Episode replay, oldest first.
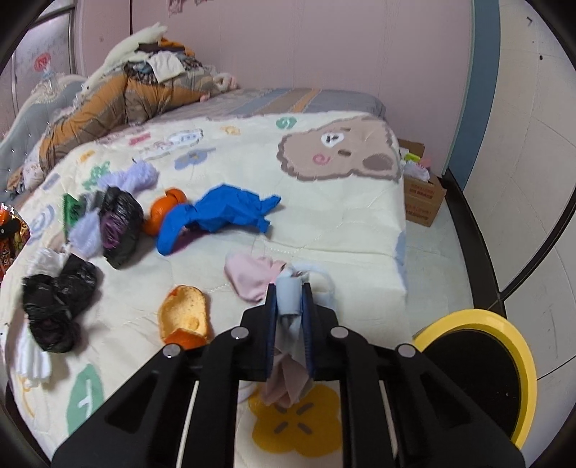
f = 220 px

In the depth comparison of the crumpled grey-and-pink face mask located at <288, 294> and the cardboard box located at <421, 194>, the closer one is the crumpled grey-and-pink face mask.
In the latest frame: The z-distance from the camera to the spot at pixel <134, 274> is 18.2 cm.
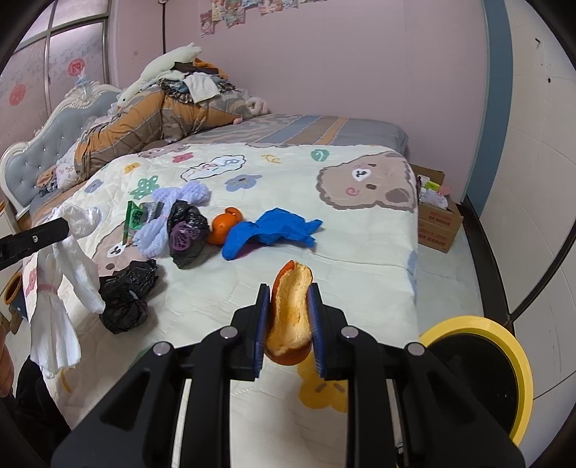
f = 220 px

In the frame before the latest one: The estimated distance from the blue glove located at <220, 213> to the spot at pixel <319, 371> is 16.4 cm.
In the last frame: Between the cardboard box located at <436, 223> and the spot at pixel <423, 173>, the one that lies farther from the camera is the spot at pixel <423, 173>.
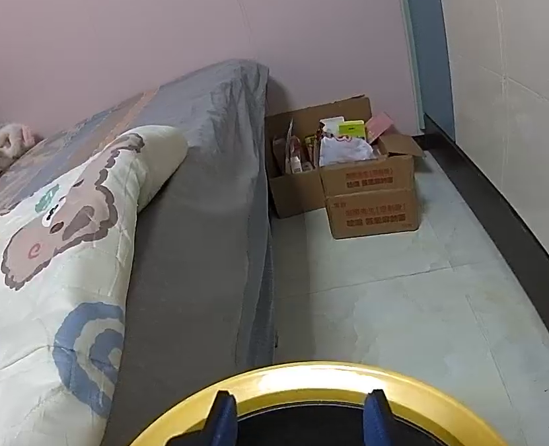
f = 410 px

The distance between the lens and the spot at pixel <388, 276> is 110.1 cm.
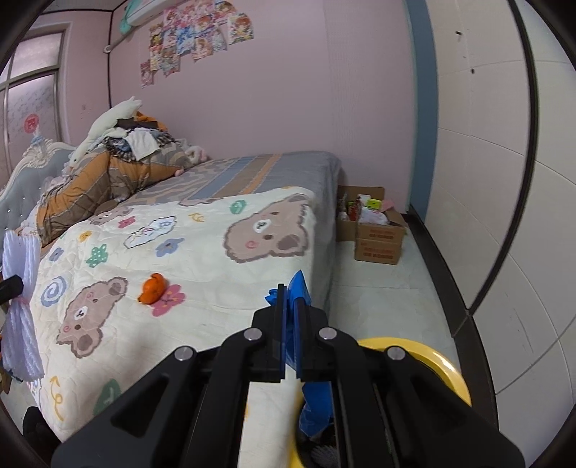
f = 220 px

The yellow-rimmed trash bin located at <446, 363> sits 22.8 cm from the camera.
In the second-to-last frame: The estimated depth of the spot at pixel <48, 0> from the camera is 133.8 cm.
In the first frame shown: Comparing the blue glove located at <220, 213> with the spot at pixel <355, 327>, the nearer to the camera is the spot at pixel <355, 327>.
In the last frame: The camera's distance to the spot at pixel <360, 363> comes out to 6.1 cm.
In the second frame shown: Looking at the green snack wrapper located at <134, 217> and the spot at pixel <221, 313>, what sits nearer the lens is the spot at pixel <221, 313>.
